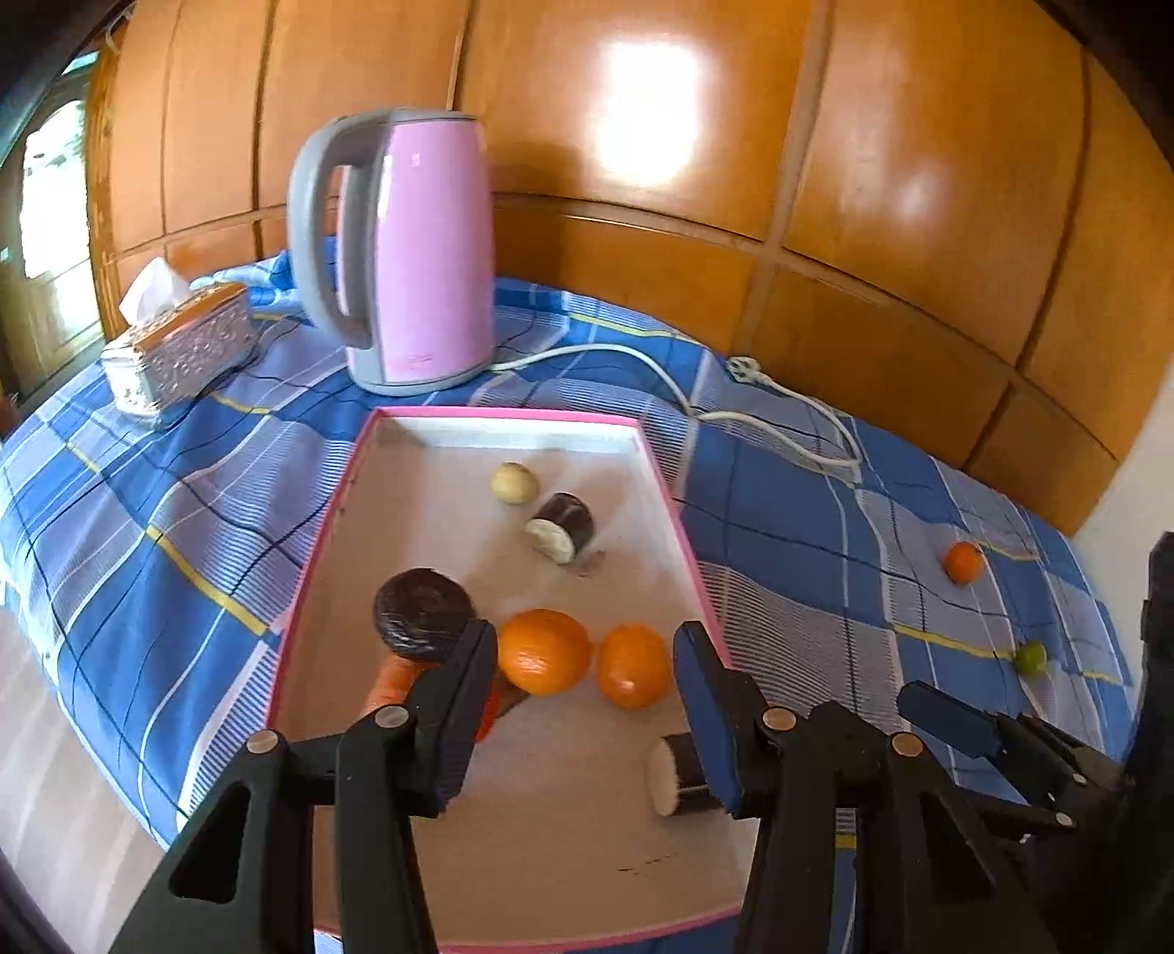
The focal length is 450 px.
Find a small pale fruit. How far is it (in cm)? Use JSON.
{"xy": [513, 483], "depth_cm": 26.4}
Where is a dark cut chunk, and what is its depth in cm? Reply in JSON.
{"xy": [560, 523], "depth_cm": 23.2}
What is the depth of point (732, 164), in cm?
35.3
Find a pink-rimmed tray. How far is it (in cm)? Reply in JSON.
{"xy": [678, 543], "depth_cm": 23.7}
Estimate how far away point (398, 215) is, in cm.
25.7
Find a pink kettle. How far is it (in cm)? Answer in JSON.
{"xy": [412, 249], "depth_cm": 27.8}
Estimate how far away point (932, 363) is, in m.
0.414
